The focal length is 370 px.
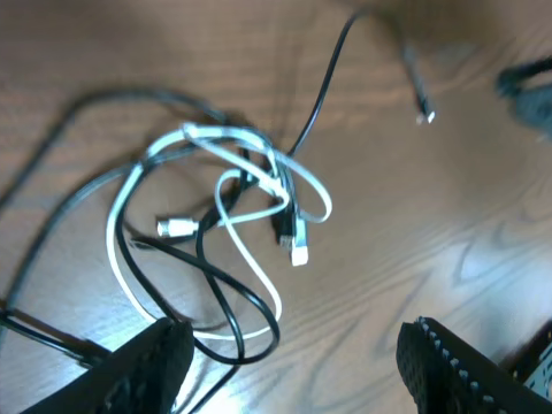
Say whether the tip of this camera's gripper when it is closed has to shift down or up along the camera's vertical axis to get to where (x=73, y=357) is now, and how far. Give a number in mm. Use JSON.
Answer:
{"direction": "down", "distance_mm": 59}

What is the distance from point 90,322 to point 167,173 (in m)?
0.107

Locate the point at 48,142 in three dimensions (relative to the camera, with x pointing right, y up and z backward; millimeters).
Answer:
(-134, 38, -227)

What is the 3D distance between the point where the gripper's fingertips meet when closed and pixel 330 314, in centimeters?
25.5

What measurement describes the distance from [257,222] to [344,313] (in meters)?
0.127

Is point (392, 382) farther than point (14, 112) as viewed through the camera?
Yes

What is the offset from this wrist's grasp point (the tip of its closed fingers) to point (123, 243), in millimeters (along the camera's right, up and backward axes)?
(-104, 10, -154)

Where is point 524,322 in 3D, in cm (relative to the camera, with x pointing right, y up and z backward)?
(36.3, -16.9, -51.8)

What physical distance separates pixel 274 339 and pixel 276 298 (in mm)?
33

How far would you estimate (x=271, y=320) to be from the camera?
301 mm

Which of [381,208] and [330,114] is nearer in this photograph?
[330,114]

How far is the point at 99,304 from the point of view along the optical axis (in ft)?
0.798

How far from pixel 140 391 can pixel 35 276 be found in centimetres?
18.5

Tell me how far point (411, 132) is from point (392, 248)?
4.85 inches

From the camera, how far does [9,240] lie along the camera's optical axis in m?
0.220

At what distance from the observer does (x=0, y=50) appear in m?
0.215

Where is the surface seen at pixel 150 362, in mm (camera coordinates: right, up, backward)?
(-27, -33, -81)

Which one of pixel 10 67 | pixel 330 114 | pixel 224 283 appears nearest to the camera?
pixel 10 67

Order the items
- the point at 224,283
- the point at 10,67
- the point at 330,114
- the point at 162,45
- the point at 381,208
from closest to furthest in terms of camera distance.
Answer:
the point at 10,67
the point at 162,45
the point at 224,283
the point at 330,114
the point at 381,208

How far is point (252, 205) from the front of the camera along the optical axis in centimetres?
29.5

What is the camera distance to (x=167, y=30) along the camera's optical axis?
25.9cm

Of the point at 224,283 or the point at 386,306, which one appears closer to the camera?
the point at 224,283

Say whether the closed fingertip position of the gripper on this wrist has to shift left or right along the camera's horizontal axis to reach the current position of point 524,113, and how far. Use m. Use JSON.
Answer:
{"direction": "right", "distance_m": 0.146}

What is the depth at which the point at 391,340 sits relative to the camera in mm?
378

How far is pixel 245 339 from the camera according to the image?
29.6 centimetres

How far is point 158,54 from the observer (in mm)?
257

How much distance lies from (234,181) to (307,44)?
13.6 centimetres
